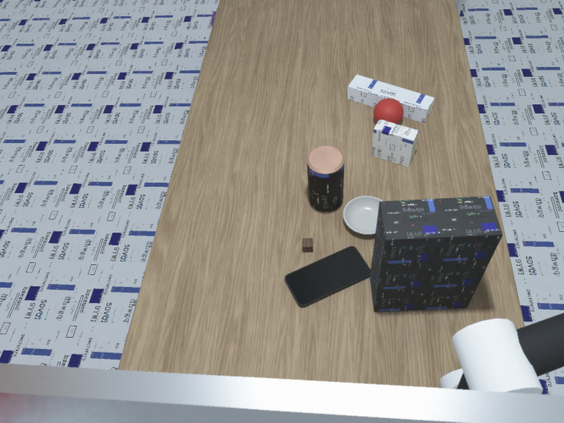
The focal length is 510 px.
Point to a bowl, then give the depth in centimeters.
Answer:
(362, 214), 95.8 centimeters

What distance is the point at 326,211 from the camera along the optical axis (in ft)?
3.159

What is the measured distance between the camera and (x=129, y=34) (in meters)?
2.481

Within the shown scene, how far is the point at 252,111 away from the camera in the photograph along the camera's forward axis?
3.797 feet

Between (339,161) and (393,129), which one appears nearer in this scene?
(339,161)

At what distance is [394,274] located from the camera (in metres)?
0.743

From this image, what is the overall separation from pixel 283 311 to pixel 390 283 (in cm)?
19.5

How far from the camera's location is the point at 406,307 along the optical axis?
82.9 centimetres

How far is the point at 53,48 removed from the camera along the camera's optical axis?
2459mm

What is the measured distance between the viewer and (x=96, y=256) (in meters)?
1.715

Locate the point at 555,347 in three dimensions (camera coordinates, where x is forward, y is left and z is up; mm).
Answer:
(528, -284, -141)

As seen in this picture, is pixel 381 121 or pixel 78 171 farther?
pixel 78 171

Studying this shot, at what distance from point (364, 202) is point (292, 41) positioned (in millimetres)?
555

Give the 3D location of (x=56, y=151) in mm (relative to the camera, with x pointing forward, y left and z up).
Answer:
(2032, 901, 238)

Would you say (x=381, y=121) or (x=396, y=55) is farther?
(x=396, y=55)

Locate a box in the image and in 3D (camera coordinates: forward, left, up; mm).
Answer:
(381, 91), at (1111, -218, 263)

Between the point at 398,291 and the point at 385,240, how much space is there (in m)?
0.149

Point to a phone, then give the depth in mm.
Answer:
(327, 276), 880 mm

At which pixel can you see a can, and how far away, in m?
(326, 178), 0.887 m

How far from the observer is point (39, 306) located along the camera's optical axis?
1.618 meters

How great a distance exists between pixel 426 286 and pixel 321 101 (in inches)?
21.54
